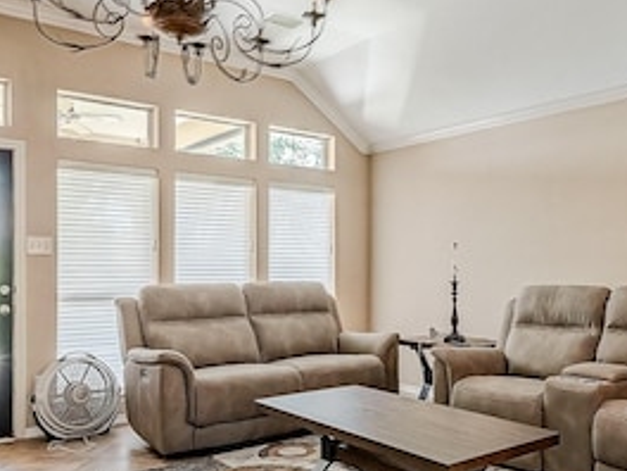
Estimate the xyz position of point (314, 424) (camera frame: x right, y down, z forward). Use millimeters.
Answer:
(3, 913, 2898)

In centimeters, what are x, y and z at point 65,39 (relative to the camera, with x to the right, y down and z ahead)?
(-184, -143, 463)

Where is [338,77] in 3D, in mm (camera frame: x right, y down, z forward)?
(220, -1419, 5732)

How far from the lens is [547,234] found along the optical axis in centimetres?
492

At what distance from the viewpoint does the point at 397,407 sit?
123 inches

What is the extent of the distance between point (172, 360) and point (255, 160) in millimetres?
2363

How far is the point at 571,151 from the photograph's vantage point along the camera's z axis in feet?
15.9

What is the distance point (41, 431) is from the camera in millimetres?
4279

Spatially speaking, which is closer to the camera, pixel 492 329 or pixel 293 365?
pixel 293 365

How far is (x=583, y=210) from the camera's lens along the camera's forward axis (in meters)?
4.72

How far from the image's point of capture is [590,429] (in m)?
3.26

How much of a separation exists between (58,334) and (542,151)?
4008 millimetres

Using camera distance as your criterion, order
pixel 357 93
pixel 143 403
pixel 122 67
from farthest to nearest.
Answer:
pixel 357 93 → pixel 122 67 → pixel 143 403

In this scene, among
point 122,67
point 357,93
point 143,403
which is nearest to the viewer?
point 143,403

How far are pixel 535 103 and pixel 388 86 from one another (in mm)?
1252

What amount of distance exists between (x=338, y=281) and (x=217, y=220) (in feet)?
4.90

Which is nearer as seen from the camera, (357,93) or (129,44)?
(129,44)

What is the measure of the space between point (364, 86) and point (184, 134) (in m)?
1.68

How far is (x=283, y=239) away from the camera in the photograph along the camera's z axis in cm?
583

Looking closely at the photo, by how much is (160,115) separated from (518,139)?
2.95 metres

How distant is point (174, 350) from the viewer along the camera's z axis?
418 cm

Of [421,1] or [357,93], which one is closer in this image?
[421,1]

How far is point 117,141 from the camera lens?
4.86 metres
